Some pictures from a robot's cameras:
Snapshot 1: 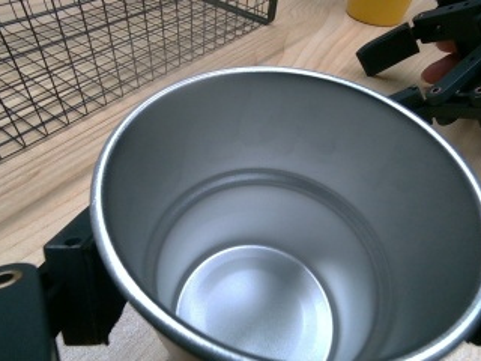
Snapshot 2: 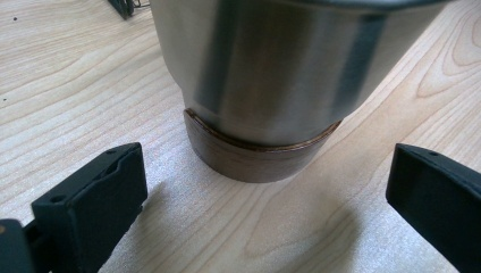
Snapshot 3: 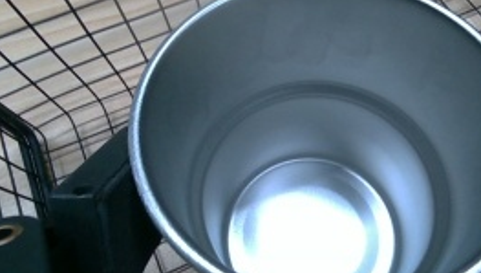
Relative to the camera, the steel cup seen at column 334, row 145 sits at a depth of 4.4 in.
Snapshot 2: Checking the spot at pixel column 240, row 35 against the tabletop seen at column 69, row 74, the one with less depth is the spot at pixel column 240, row 35.
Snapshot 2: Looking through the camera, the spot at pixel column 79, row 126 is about 4.4 in away.
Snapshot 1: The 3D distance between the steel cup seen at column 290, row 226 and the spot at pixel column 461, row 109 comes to 4.5 in.
